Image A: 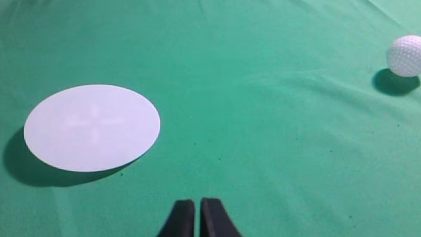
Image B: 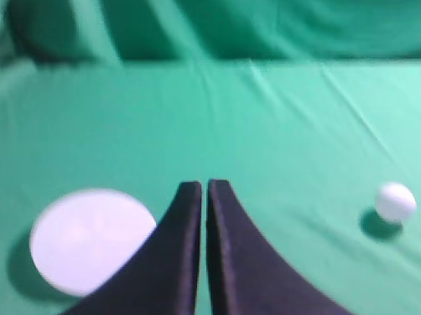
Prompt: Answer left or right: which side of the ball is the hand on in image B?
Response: left

